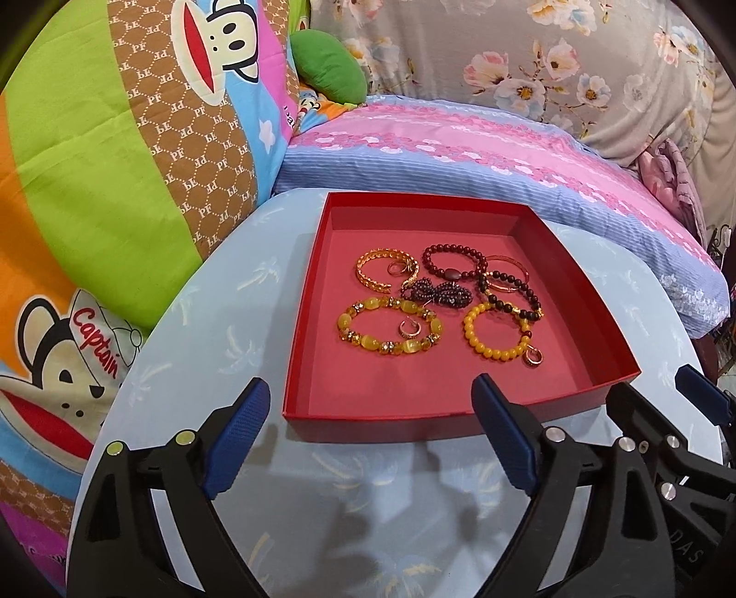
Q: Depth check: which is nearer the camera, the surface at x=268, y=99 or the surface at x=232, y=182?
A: Pretty sure it's the surface at x=232, y=182.
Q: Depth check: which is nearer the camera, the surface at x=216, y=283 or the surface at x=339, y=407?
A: Pretty sure it's the surface at x=339, y=407.
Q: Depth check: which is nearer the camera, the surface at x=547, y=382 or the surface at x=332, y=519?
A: Pretty sure it's the surface at x=332, y=519.
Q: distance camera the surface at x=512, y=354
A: Roughly 197mm.
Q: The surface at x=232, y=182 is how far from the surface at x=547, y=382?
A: Close to 396mm.
